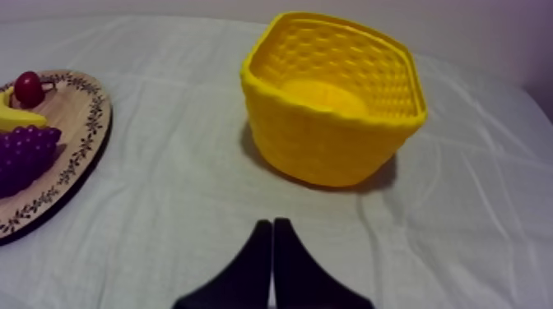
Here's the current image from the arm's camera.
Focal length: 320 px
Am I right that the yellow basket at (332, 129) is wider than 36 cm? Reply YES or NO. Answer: NO.
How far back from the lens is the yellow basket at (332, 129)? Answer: 27 cm.
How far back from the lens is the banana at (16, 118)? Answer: 29 cm.
